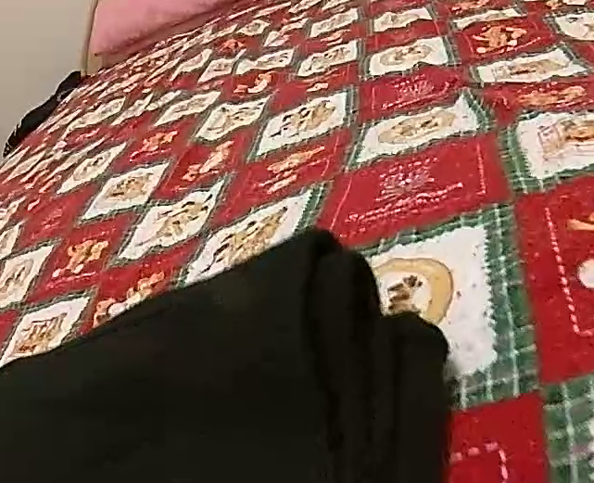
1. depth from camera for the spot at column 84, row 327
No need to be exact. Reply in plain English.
The spot at column 84, row 327 sits about 34 centimetres away.
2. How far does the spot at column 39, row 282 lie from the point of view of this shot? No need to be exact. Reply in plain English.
Estimated at 45 centimetres.
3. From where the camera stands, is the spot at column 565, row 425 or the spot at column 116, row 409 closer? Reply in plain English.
That's the spot at column 565, row 425.
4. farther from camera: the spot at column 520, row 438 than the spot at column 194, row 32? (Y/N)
N
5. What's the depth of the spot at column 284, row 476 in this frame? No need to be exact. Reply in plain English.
Its depth is about 14 centimetres.
